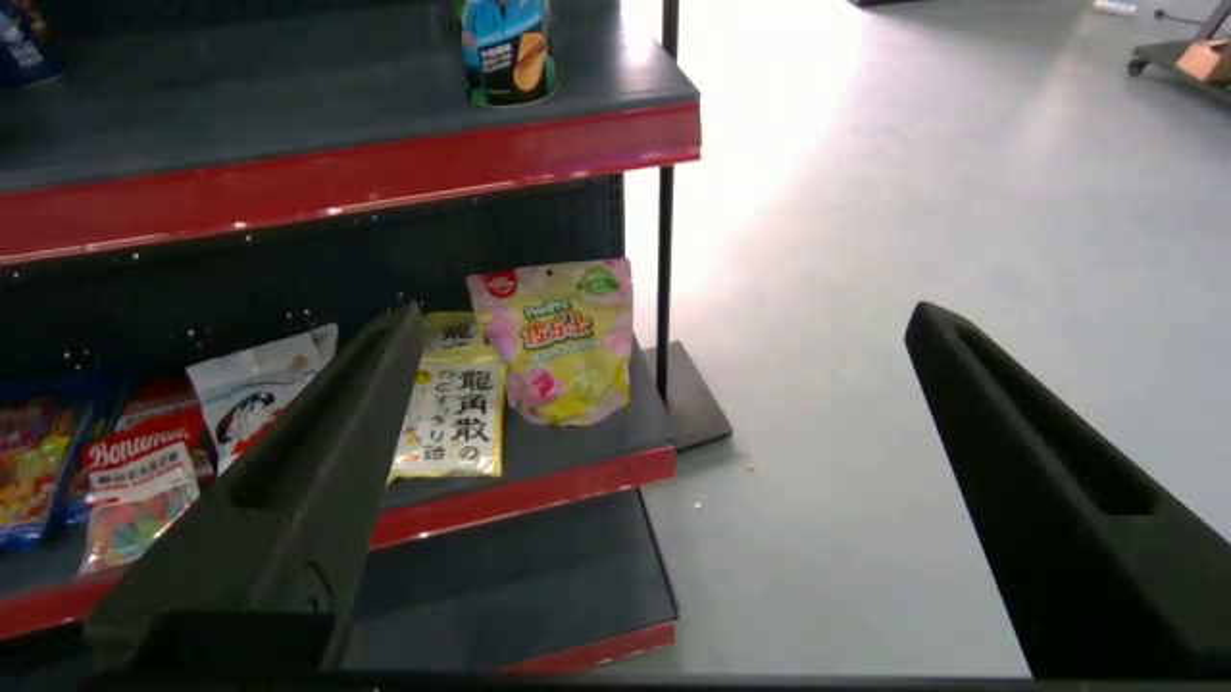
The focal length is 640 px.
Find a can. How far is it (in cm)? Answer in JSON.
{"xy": [506, 47], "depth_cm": 40.0}
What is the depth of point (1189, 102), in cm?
260.6
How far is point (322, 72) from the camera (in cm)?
49.4
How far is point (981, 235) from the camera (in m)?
1.991
